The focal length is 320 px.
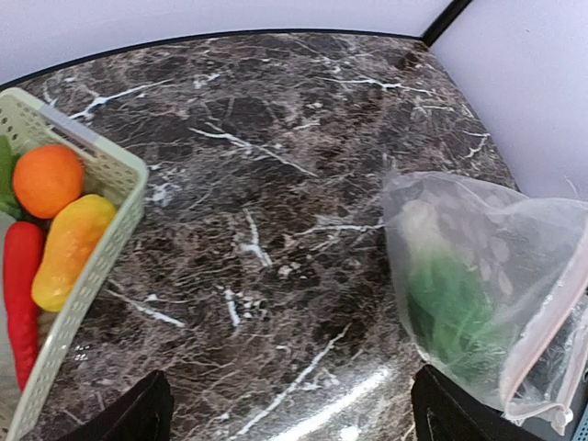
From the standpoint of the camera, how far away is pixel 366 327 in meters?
0.351

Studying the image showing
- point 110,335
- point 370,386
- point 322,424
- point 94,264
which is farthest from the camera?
point 370,386

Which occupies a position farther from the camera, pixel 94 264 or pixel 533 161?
pixel 533 161

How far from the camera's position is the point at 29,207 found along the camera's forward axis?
0.225m

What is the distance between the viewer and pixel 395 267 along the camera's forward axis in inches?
14.48

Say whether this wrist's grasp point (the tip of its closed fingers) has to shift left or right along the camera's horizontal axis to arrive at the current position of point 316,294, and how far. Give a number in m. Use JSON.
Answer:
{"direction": "right", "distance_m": 0.031}

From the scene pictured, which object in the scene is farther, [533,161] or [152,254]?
[533,161]

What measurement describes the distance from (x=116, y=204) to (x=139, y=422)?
280 millimetres

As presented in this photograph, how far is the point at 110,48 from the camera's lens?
0.380 m

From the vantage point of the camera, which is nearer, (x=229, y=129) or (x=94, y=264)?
(x=94, y=264)

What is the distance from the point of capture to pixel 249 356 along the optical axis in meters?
0.299

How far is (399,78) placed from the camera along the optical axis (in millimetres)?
555

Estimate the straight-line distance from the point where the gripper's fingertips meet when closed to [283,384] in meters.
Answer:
0.236

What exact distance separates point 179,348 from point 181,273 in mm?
76

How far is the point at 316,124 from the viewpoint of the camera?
432mm

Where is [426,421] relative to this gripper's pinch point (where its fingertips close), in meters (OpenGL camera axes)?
(0.042, -0.009, 0.013)

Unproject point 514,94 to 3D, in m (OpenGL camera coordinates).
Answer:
(0.555, 0.309, -0.581)

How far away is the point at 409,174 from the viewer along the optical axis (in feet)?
1.517

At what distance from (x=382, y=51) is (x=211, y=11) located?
358 mm

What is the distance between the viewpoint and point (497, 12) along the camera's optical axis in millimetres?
527

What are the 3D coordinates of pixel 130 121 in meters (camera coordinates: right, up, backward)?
(-0.191, 0.122, -0.341)

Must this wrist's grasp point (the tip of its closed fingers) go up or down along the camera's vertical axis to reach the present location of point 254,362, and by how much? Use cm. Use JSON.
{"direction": "down", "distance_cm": 8.9}

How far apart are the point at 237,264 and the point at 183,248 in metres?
0.060

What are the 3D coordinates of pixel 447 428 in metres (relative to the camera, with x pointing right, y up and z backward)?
(0.046, -0.059, -0.069)

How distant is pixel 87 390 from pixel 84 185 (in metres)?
0.213

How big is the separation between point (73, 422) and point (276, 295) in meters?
0.256

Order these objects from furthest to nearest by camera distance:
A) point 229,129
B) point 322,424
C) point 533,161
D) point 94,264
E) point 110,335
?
1. point 533,161
2. point 229,129
3. point 322,424
4. point 110,335
5. point 94,264
